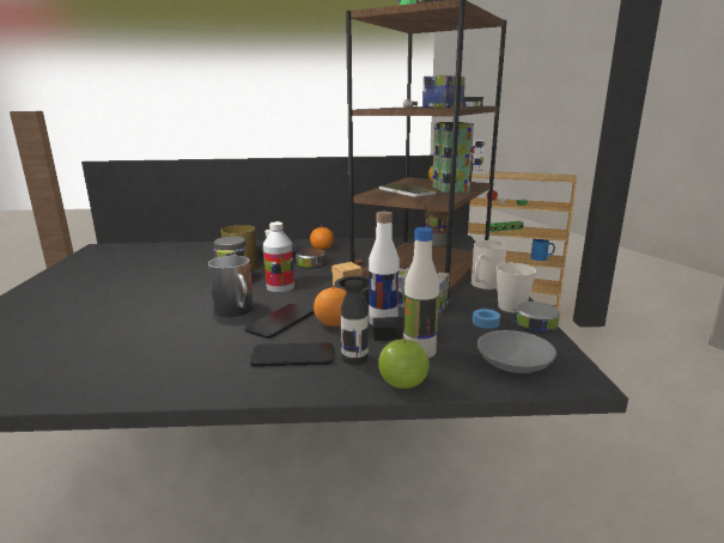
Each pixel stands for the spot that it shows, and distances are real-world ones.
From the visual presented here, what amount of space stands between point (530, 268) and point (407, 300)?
1.196 ft

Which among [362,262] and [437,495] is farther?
[437,495]

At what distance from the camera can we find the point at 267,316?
103.5 cm

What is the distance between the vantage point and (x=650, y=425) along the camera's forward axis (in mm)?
1824

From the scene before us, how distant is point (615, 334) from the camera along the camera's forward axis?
99.19 inches

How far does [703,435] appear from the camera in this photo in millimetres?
1765

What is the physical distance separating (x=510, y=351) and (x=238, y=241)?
68.3cm

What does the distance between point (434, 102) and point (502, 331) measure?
1.947ft

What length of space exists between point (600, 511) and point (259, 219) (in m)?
1.40

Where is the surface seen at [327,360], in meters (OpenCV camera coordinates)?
(-0.061, 0.157, 0.858)

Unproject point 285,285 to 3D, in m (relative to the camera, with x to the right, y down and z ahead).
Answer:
(-0.186, 0.033, 1.186)

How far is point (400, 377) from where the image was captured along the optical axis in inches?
29.66

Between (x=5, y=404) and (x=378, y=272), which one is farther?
(x=378, y=272)

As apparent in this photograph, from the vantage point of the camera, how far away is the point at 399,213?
66.93 inches

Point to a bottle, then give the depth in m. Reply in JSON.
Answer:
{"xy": [278, 260], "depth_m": 1.160}

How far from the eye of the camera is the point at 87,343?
93.9cm

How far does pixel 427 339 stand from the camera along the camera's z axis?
0.87 metres
